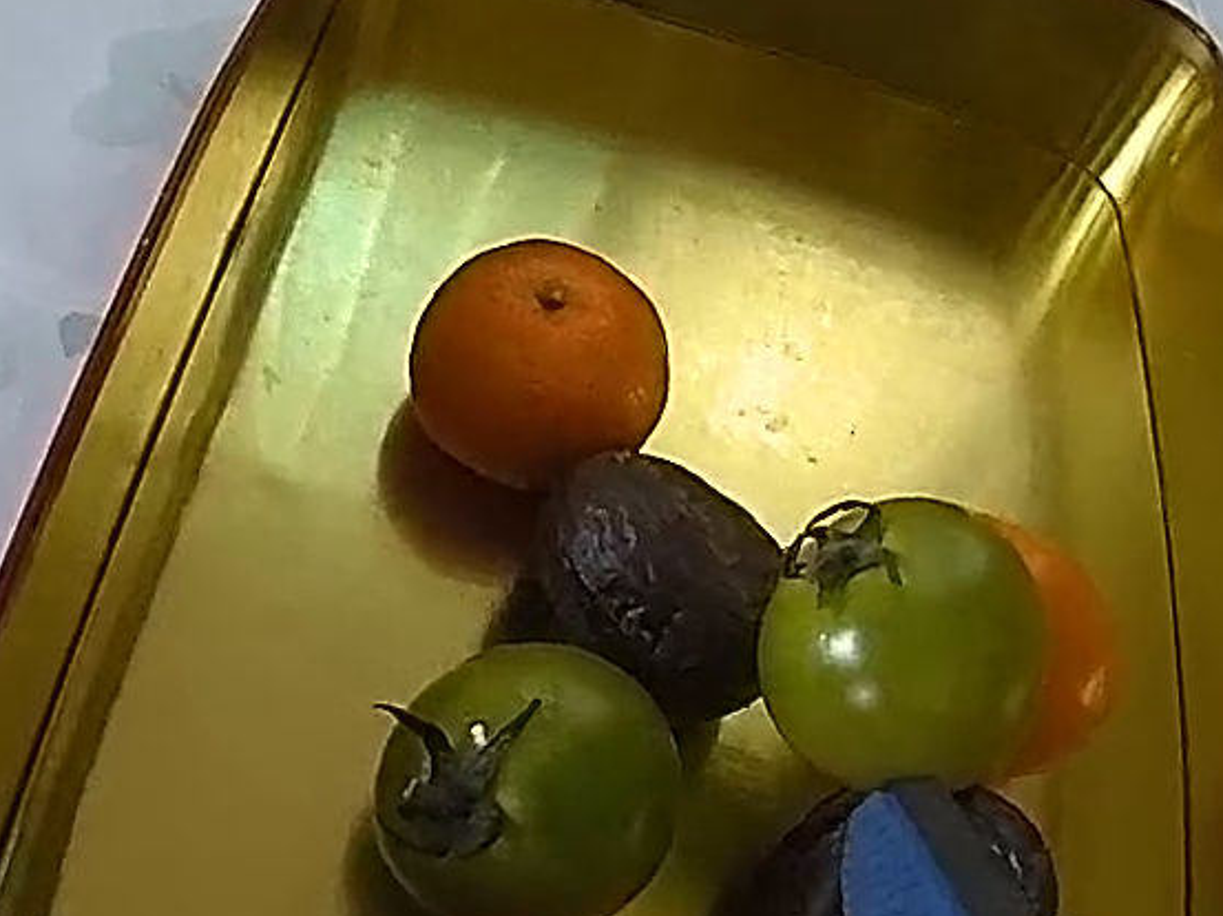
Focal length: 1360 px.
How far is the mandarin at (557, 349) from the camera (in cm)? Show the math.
True span ≈ 3.9 cm
Opposite edges: (414, 420), (654, 302)
Apparent span = √((654 − 414)² + (420 − 302)²) = 267 px
Depth = focal length × true span / apparent span = 1360 × 3.9 / 267 = 19.9 cm
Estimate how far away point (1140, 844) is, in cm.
18.9
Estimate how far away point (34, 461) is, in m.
0.200
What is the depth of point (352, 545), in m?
0.199
